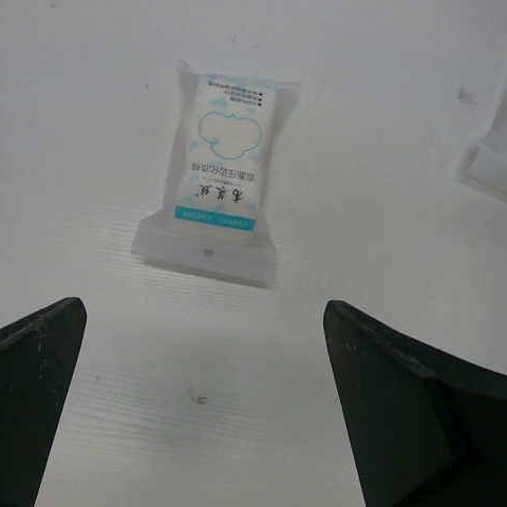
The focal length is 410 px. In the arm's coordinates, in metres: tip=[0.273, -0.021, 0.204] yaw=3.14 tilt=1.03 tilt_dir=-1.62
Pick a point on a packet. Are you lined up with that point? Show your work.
Packet: at (220, 168)
Going straight down, the gripper lands at: (195, 315)
Gap right in the picture ≈ 0.016 m
Gap up in the picture ≈ 0.108 m
Picture right, in the arm's axes = (cos(yaw), sin(yaw)) = (cos(3.14), sin(3.14)) = (-1.000, 0.002)
Picture up, in the arm's axes = (-sin(yaw), cos(yaw)) = (-0.002, -1.000)
Move = gap right * picture right + gap up * picture up = 0.016 * (-1.000, 0.002) + 0.108 * (-0.002, -1.000) = (-0.016, -0.108) m
New position = tip + move = (0.273, -0.021) + (-0.016, -0.108) = (0.257, -0.129) m
Distance to move = sqrt((-0.016)^2 + (-0.108)^2) = 0.109 m
Lined up (within 0.02 m)? 0.109 >= 0.02, so no
